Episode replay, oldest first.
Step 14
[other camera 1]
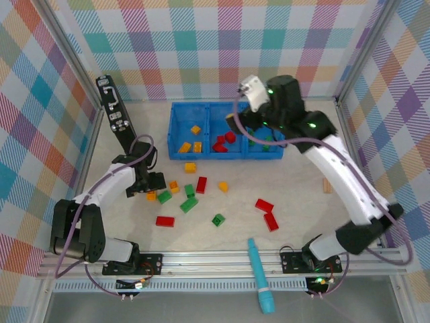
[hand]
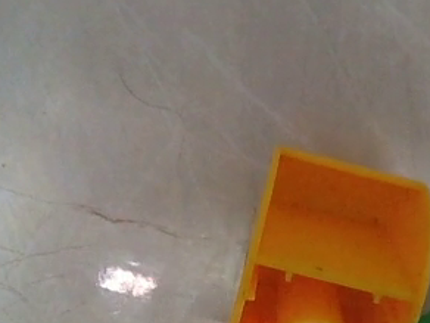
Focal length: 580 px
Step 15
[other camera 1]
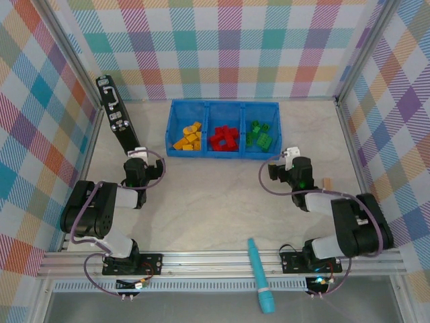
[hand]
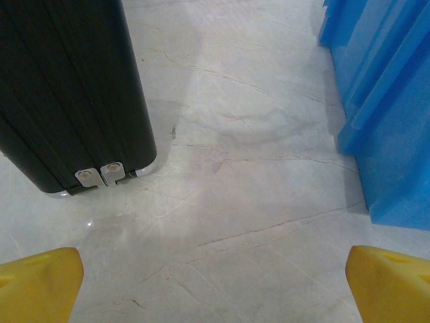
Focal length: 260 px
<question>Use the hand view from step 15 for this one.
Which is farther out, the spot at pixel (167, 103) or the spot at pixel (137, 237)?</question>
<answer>The spot at pixel (167, 103)</answer>
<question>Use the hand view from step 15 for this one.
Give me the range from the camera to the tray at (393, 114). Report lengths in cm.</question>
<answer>~13.1 centimetres</answer>
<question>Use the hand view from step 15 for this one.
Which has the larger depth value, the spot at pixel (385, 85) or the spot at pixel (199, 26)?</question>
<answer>The spot at pixel (199, 26)</answer>
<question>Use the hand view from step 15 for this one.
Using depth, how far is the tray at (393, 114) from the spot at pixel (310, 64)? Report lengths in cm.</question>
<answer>~13.1 centimetres</answer>
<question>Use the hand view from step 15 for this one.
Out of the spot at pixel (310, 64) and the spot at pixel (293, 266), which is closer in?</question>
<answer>The spot at pixel (293, 266)</answer>
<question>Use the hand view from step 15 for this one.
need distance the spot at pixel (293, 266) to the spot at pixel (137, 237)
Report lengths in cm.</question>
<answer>~8.4 centimetres</answer>
